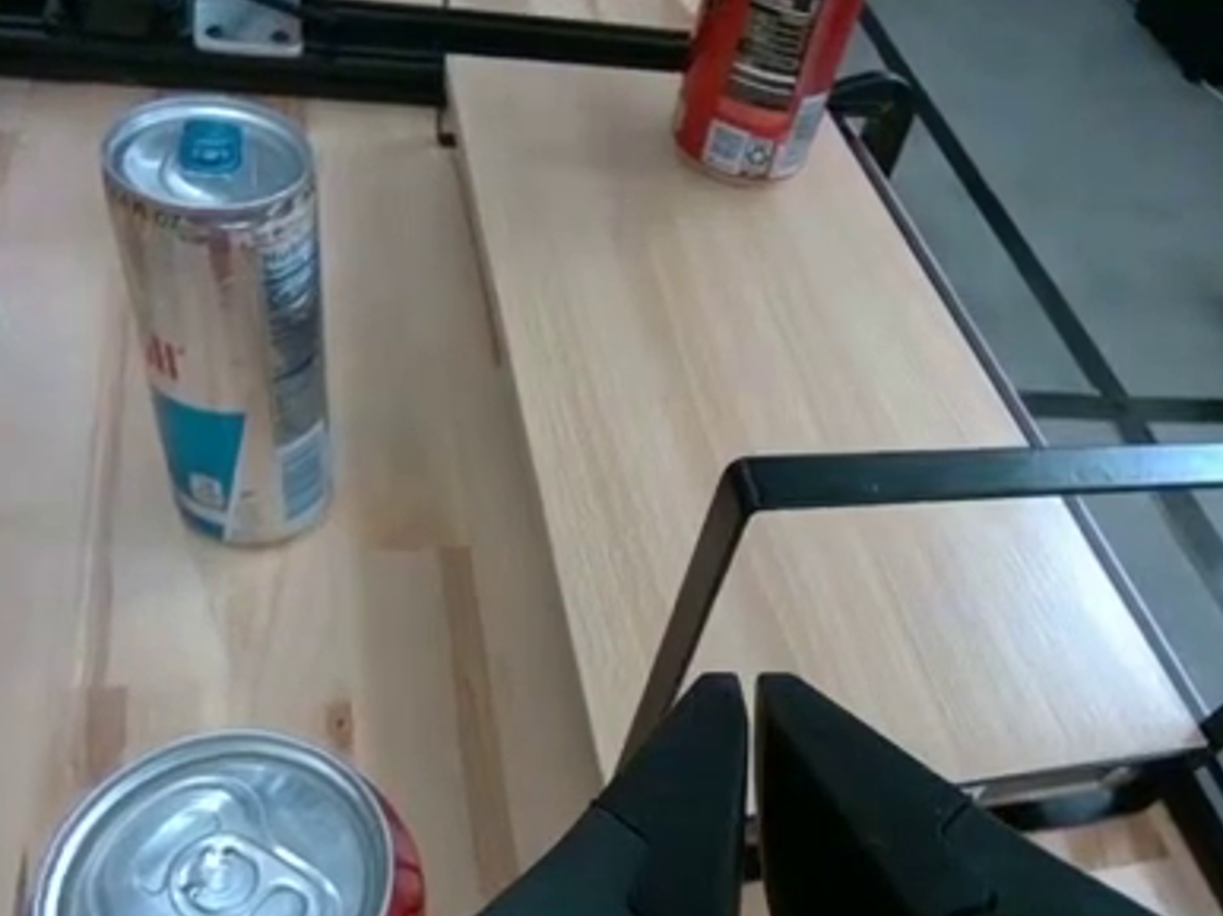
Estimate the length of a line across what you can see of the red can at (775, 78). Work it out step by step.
True size ≈ 6.2 cm
Opposite edges: (691, 60), (827, 90)
Apparent size = sqrt((827 - 691)^2 + (90 - 60)^2) = 139 px
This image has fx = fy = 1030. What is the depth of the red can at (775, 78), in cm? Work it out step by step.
Distance = focal length * true size / apparent size = 1030 * 6.2 / 139 = 45.9 cm
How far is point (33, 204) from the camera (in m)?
0.435
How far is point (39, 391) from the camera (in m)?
0.374
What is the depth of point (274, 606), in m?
0.338
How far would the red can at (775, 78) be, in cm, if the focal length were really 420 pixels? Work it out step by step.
Distance = focal length * true size / apparent size = 420 * 6.2 / 139 = 18.7 cm
